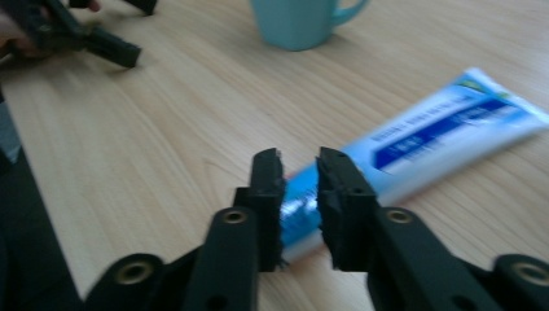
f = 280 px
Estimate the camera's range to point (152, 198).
around 7.2 inches
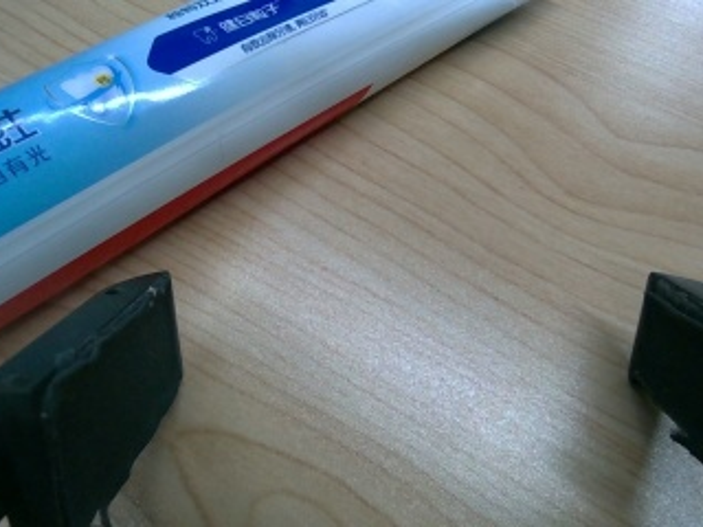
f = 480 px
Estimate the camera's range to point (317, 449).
around 3.7 inches
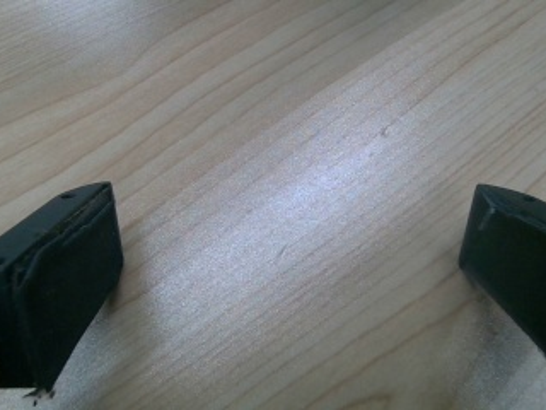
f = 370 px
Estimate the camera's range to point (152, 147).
around 4.4 inches
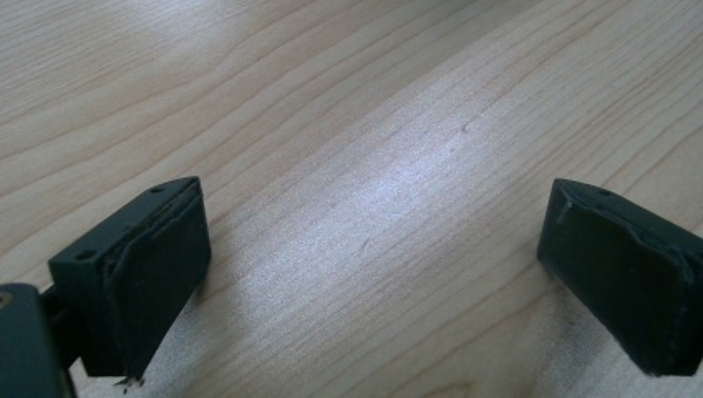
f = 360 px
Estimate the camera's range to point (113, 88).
around 4.7 inches
